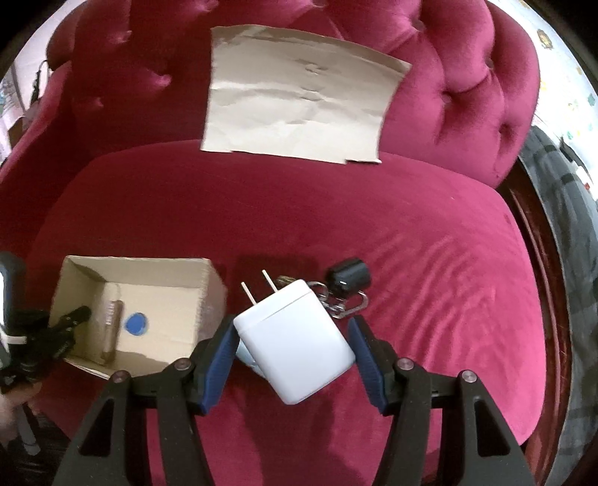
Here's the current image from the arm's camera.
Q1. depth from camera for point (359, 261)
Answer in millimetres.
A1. 234 millimetres from the camera.

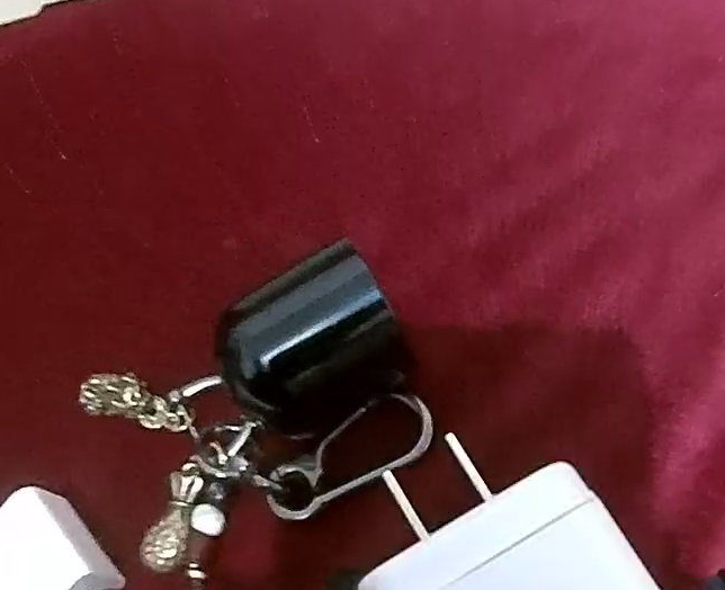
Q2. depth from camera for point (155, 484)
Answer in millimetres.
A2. 176 millimetres from the camera.

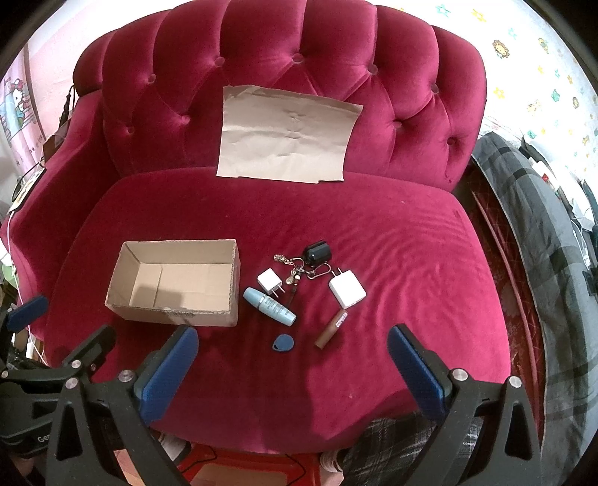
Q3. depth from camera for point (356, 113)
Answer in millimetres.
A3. 428 millimetres from the camera.

